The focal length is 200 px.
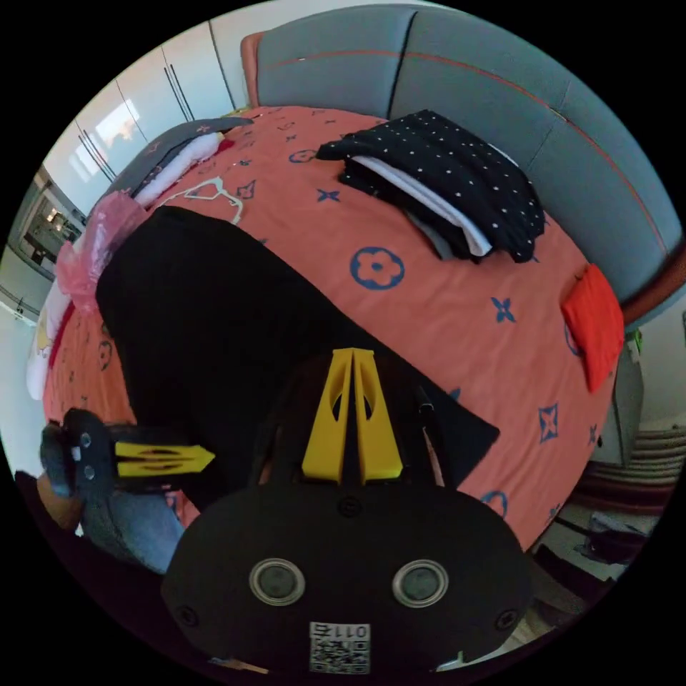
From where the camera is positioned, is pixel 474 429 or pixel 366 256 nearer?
pixel 474 429

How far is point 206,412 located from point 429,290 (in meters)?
0.318

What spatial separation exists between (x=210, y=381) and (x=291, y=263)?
18.6 cm

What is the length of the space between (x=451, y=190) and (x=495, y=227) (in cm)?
7.5

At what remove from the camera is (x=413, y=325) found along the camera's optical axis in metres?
0.234

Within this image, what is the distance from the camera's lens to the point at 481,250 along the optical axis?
8.60 inches

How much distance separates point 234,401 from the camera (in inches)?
7.87

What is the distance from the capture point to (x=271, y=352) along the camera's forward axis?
0.691 ft

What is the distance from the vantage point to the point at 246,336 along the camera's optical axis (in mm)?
216

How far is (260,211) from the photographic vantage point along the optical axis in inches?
11.23

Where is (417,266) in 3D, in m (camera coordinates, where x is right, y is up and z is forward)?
(0.101, 0.114, 0.253)

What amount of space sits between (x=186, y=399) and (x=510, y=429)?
1.373 ft

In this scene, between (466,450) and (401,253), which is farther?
(401,253)

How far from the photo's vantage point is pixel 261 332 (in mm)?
216

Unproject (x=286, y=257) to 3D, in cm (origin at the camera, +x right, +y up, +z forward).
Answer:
(-8.1, 12.8, 25.9)

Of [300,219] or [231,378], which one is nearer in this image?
[231,378]

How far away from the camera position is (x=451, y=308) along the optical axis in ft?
0.779

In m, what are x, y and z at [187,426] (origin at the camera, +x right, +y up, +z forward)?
(-0.197, -0.098, 0.195)

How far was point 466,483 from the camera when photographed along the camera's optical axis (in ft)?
0.606

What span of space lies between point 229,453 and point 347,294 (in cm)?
23.6

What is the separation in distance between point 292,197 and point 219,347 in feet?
0.932
